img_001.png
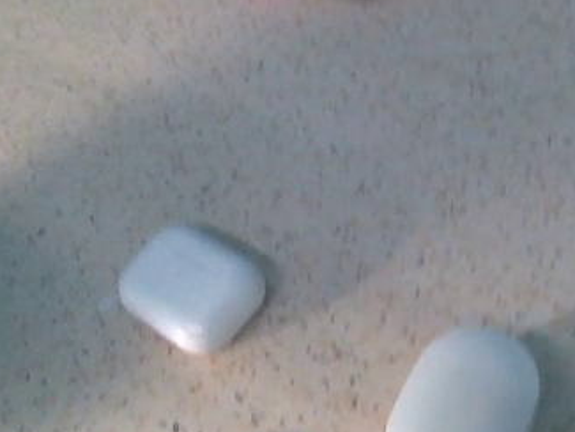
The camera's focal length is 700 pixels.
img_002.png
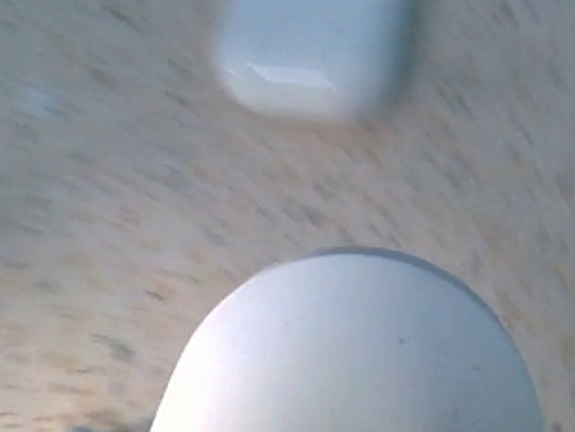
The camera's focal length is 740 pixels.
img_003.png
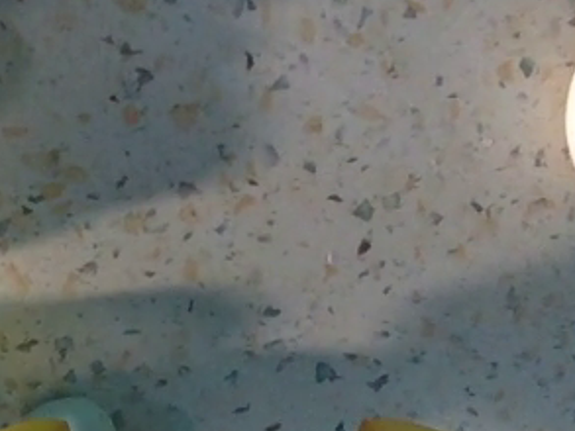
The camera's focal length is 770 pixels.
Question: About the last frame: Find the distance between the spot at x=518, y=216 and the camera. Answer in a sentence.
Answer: Looking through the camera, the spot at x=518, y=216 is about 124 millimeters away.

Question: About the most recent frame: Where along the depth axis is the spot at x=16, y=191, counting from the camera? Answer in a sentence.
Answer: The distance from the camera to the spot at x=16, y=191 comes out to 95 millimeters.

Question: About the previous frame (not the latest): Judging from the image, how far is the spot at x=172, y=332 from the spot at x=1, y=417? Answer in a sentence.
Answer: Between the spot at x=172, y=332 and the spot at x=1, y=417, the distance is 49 millimeters.

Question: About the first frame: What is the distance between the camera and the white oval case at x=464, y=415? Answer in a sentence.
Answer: The picture puts the white oval case at x=464, y=415 at a depth of 205 millimeters.

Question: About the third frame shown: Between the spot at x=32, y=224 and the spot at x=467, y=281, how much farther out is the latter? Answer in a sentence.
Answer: Measured from the camera, the spot at x=467, y=281 sits behind the spot at x=32, y=224 by 28 millimeters.

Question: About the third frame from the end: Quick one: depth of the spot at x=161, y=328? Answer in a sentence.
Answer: The spot at x=161, y=328 has a depth from the camera of 272 millimeters.

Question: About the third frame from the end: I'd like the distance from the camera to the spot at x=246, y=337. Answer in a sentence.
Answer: The spot at x=246, y=337 lies at roughly 276 millimeters from the camera.

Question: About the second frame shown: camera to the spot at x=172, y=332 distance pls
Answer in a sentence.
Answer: Relative to the camera, the spot at x=172, y=332 sits at a depth of 181 millimeters.

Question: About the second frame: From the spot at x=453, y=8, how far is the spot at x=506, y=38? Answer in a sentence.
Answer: The 3D distance between the spot at x=453, y=8 and the spot at x=506, y=38 comes to 15 millimeters.

